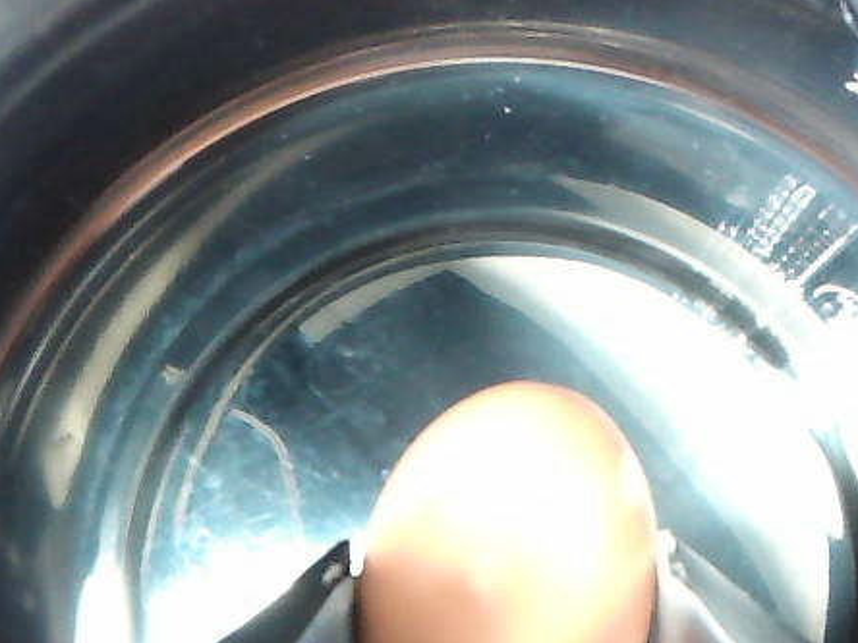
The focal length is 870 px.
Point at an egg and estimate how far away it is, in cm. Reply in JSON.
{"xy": [505, 586], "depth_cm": 10.7}
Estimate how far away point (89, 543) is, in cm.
16.4
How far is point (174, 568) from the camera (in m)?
0.17
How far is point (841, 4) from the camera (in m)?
0.11
